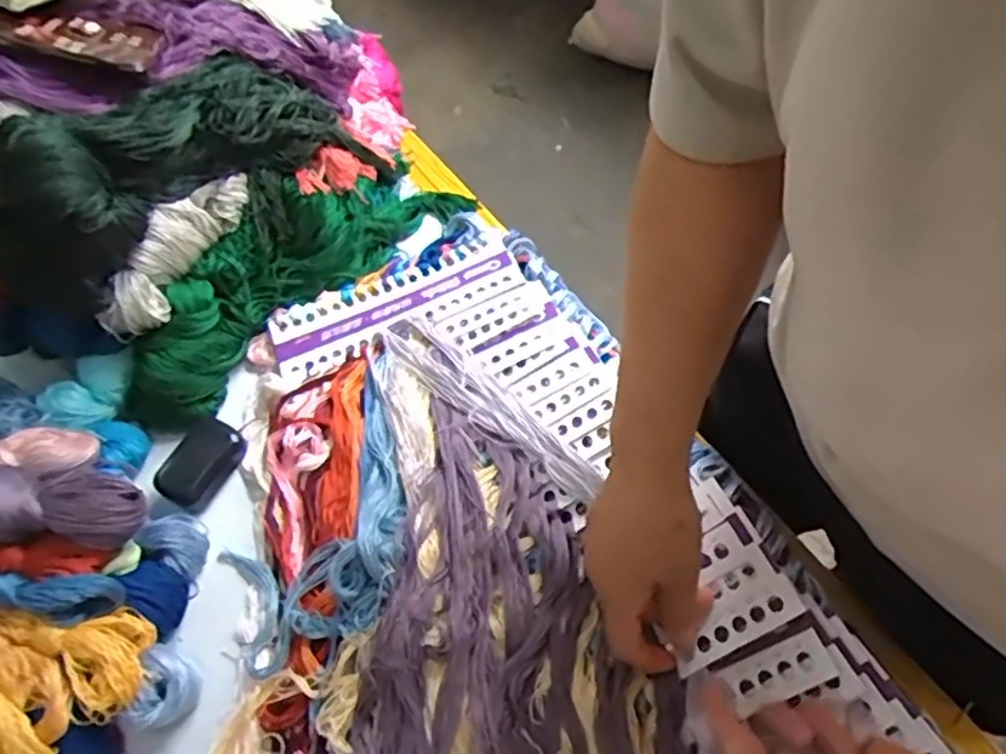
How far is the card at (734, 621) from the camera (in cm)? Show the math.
Endpoints: (677, 666), (801, 601)
True size ≈ 9.3 cm
Apparent size = √((801 - 677)² + (666 - 601)²) = 140 px
Focal length ≈ 690 px
Depth = focal length · true size / apparent size = 690 · 9.3 / 140 = 45.8 cm
